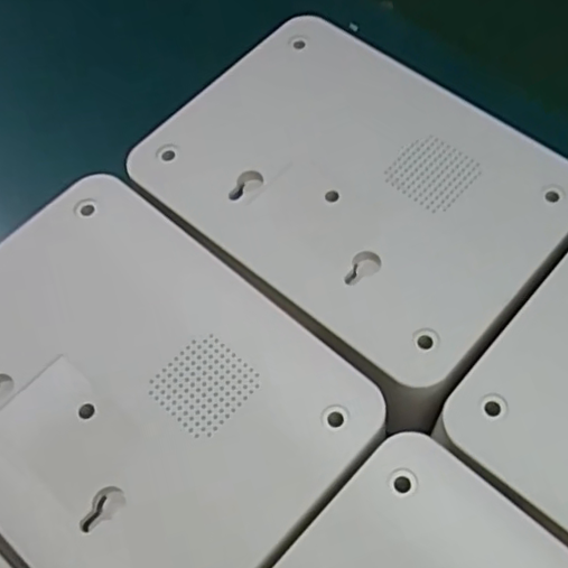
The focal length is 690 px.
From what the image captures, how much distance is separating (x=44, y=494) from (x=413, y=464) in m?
0.107

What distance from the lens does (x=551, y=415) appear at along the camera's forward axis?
0.648ft

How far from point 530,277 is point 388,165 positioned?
0.063 meters

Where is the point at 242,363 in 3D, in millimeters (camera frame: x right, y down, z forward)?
(-13, 24, 213)

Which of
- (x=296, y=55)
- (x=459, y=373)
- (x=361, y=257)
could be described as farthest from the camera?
(x=296, y=55)

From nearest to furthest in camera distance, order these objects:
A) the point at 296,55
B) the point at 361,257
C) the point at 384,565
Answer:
the point at 384,565, the point at 361,257, the point at 296,55

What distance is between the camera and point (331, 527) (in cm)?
19.0

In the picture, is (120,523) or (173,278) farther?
(173,278)

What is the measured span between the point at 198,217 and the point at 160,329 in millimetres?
42

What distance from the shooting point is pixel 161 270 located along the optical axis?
0.766 feet

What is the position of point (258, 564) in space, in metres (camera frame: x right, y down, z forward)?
(-0.007, 0.076, 0.186)

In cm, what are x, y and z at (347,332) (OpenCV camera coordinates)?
(2.0, 1.5, 21.6)

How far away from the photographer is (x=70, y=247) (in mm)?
243

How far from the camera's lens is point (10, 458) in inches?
8.10

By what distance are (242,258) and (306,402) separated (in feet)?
0.182

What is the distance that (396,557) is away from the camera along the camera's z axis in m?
0.184

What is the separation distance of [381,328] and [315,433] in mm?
39

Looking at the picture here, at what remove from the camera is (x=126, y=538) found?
19.4 cm

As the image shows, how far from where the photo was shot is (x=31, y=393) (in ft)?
0.708

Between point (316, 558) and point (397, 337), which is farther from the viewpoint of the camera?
point (397, 337)

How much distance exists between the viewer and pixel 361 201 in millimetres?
239

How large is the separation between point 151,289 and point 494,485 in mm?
123

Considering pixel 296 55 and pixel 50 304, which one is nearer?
pixel 50 304
